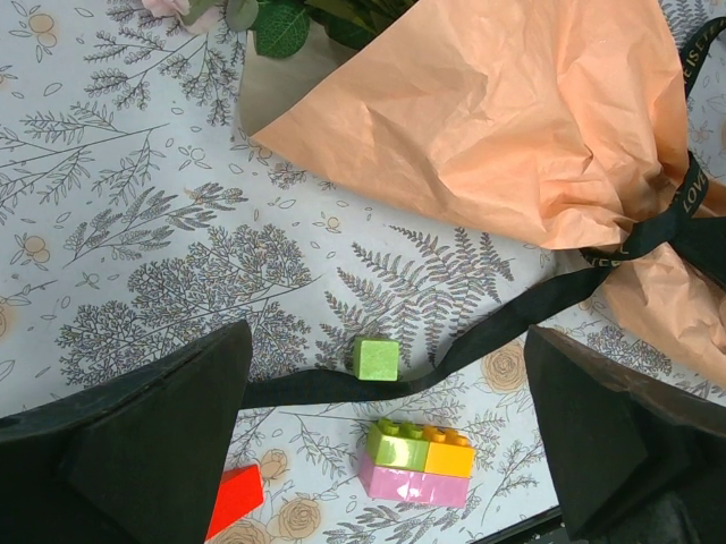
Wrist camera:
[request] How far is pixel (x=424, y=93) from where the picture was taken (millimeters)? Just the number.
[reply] 235
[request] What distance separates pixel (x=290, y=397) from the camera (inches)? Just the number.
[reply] 12.3
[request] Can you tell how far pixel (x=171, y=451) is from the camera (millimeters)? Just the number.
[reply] 101
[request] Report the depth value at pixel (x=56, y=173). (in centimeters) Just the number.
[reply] 29.7
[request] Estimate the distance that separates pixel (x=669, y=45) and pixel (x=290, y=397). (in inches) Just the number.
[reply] 12.5
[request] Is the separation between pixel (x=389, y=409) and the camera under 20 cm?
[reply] No
